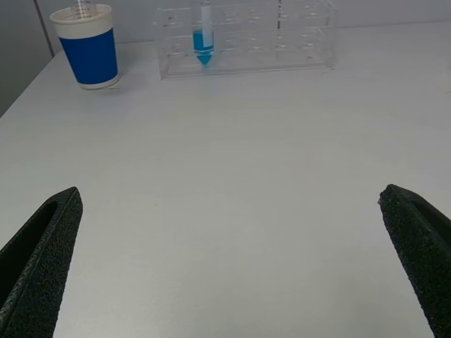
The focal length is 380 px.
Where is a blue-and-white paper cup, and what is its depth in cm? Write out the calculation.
Position in the image: (85, 33)
Endpoints: (64, 50), (114, 44)
Size in pixels = √((114 − 64)² + (50 − 44)²) = 50 px
Physical size ≈ 6.3 cm
Depth = focal length × physical size ÷ size in pixels = 380 × 6.3 ÷ 50 = 47.9 cm
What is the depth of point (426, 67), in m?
0.492
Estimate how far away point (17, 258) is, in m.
0.089
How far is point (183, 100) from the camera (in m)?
0.473
